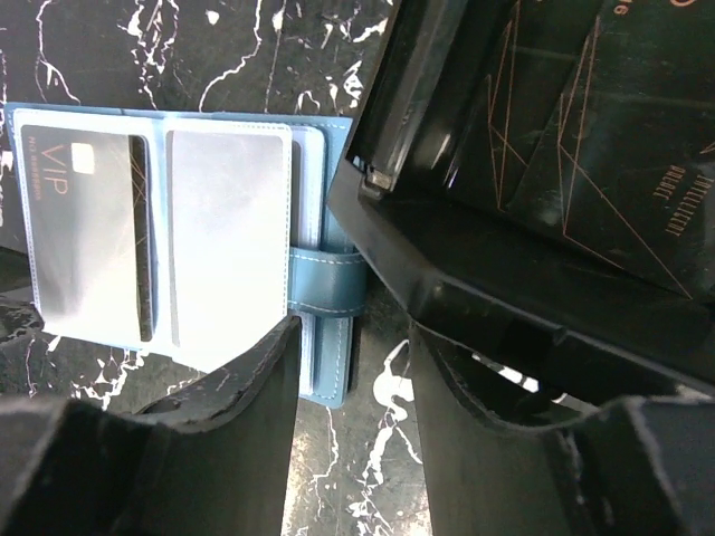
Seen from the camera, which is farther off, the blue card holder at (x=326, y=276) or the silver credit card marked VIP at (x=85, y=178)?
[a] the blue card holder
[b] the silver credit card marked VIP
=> b
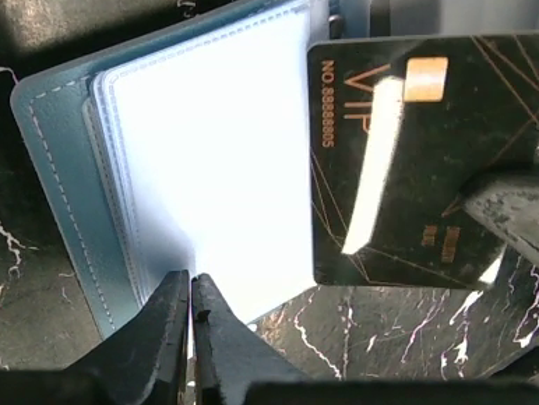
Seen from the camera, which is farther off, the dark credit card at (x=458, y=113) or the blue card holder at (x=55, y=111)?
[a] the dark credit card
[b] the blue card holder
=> a
